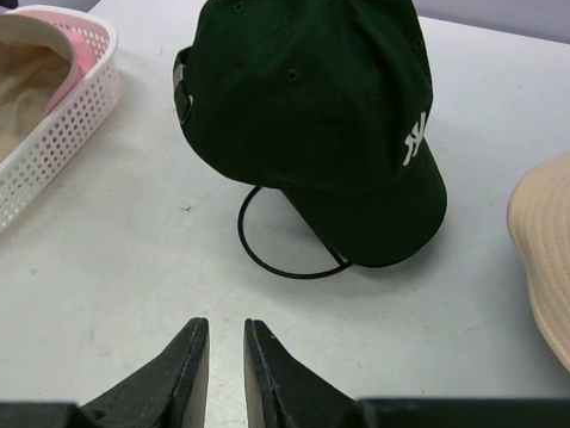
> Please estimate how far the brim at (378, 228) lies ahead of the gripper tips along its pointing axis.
18.2 cm.
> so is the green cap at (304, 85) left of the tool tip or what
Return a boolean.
False
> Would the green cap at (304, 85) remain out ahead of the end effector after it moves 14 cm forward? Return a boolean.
True
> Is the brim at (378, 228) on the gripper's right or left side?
Right.
